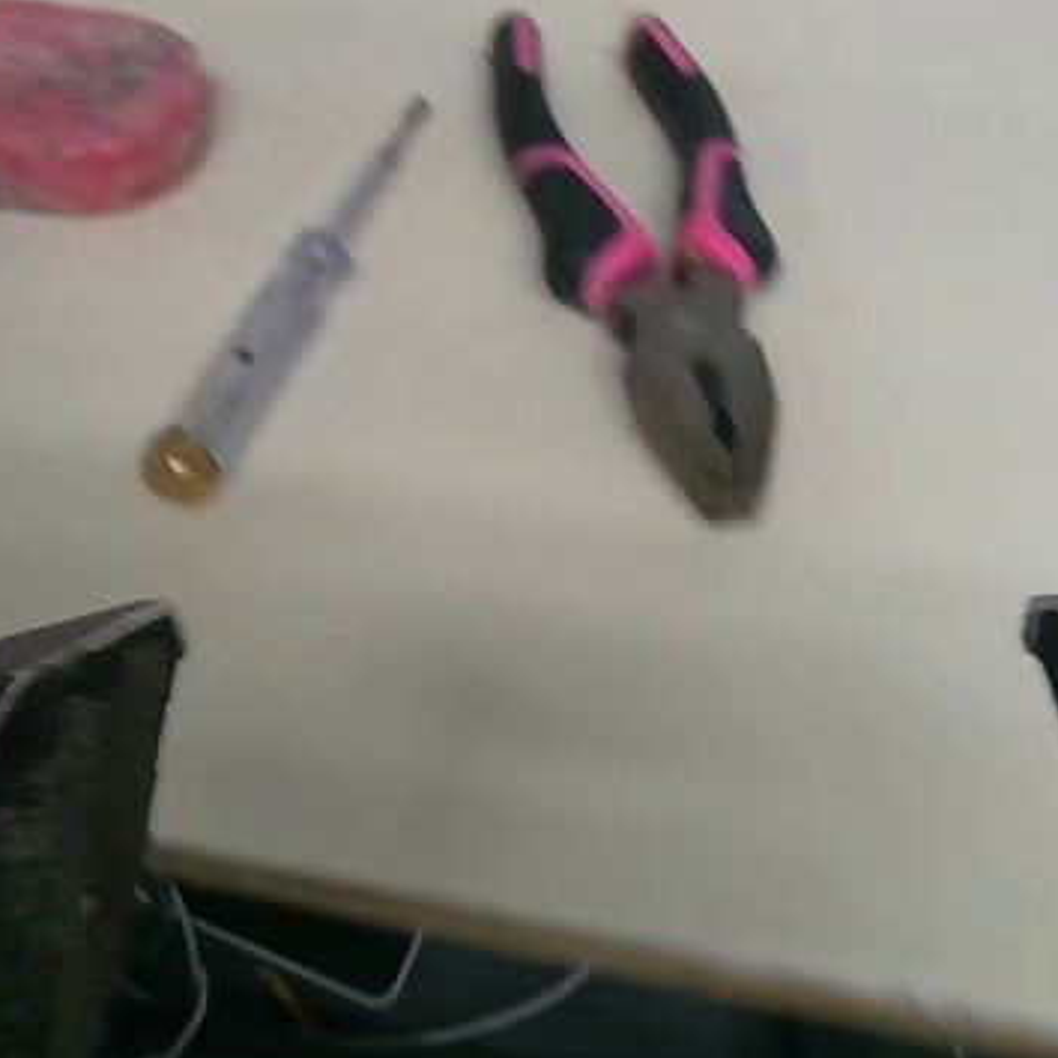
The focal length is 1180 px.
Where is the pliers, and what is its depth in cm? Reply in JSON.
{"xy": [703, 396], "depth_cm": 22.1}
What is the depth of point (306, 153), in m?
0.272
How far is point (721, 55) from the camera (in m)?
0.309
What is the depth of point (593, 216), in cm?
24.7
